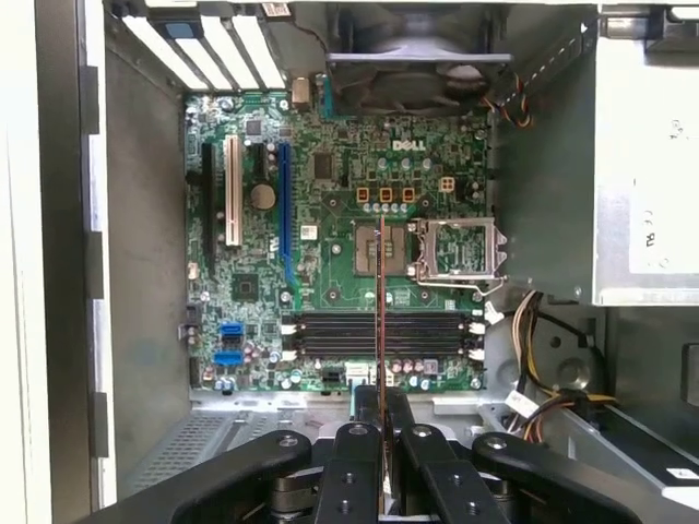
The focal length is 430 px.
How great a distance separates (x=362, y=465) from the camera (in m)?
0.097

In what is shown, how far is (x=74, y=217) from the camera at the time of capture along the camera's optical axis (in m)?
0.197

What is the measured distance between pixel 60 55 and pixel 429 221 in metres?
0.252

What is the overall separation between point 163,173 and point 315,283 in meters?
0.142

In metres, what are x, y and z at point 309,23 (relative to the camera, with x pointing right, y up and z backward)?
(-0.021, 0.123, -0.218)

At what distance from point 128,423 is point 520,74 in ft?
1.103

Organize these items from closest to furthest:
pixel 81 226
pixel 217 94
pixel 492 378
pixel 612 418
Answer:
pixel 81 226 → pixel 612 418 → pixel 217 94 → pixel 492 378

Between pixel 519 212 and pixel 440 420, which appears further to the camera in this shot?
pixel 440 420

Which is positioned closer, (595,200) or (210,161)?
(595,200)

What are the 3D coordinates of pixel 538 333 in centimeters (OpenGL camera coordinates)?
(16.1, -5.7, -36.7)

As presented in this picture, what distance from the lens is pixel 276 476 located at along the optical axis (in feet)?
0.332

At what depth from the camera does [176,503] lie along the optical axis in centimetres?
8.4

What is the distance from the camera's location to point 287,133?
34.8cm

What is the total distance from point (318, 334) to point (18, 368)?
0.261 metres

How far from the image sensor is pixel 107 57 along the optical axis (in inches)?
9.70

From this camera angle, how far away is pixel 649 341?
314mm

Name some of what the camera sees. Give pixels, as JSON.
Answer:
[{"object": "ram", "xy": [380, 284]}]

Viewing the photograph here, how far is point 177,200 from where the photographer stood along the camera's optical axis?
341mm
